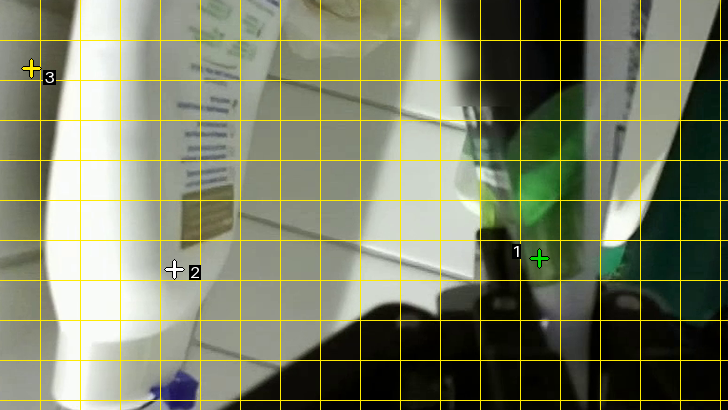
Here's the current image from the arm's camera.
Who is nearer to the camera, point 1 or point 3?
Point 1
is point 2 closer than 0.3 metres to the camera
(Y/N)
Y
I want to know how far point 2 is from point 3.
0.065 metres
